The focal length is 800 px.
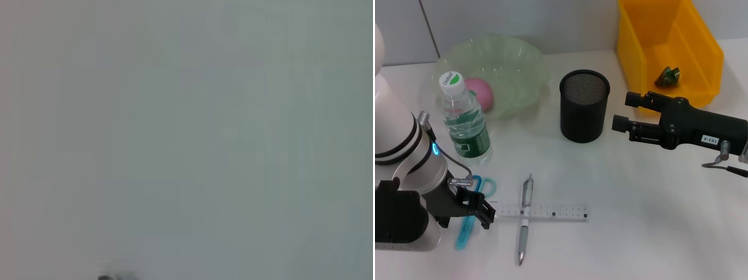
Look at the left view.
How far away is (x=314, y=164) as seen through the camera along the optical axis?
20.0cm

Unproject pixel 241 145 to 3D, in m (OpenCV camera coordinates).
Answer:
(0.014, 0.001, 0.204)

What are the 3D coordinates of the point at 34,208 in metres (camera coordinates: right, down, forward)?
(-0.039, 0.018, 0.215)

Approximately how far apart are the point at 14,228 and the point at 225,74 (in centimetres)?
6.9

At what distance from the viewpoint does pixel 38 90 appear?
21.4cm

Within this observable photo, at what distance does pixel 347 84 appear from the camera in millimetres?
198

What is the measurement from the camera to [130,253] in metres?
0.210

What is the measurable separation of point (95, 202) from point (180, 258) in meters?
0.027

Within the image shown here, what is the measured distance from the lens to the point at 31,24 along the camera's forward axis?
21.4 cm

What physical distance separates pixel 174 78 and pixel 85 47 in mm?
25

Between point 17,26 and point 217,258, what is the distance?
80mm

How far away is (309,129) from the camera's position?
20.0 cm

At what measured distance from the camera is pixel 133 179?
209 mm

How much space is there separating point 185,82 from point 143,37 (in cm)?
1.6

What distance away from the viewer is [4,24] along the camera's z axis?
0.216 meters

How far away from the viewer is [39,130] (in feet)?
0.703

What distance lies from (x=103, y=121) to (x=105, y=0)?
3.1cm

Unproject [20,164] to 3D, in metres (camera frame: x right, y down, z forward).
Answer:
(-0.043, 0.007, 0.215)
